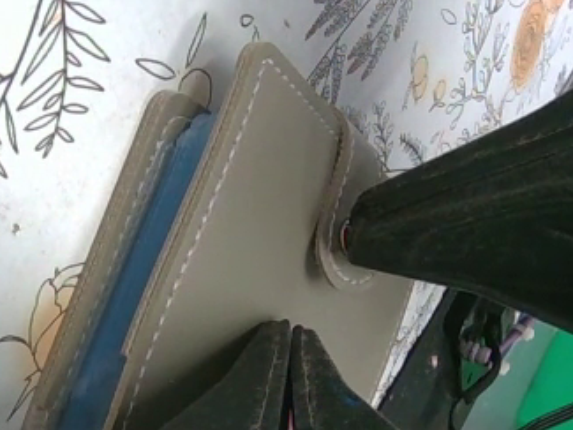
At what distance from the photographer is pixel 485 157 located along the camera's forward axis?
0.421 feet

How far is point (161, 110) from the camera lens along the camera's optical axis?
0.389 ft

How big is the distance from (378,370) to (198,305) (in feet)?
0.319

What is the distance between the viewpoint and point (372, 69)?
0.601 ft

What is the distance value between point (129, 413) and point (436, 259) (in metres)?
0.065

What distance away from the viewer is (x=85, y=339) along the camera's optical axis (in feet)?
0.387

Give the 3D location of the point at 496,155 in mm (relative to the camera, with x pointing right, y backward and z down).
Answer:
(39, -127, -11)

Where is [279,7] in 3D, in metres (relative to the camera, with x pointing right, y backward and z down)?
(-0.001, -0.142, -0.042)

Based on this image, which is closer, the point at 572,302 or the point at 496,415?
the point at 572,302

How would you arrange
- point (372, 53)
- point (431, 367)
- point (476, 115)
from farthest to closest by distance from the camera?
point (431, 367), point (476, 115), point (372, 53)

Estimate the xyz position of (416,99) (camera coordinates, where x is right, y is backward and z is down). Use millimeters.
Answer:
(40, -212, -35)

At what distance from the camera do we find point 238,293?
13.0cm

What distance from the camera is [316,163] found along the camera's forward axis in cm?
14.3

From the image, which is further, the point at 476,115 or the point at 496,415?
the point at 496,415

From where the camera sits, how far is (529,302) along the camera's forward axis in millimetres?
137

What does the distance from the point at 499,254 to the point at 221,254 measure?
54 mm

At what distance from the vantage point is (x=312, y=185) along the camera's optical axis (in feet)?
0.473

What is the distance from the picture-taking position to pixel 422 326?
27.9 centimetres

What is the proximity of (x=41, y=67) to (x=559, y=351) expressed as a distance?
0.573 m

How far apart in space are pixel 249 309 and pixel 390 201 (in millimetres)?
35

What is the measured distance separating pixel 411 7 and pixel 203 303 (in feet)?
0.366

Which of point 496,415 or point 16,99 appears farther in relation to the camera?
point 496,415

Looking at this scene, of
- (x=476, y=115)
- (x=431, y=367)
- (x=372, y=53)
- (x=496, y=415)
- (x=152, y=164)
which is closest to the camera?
(x=152, y=164)
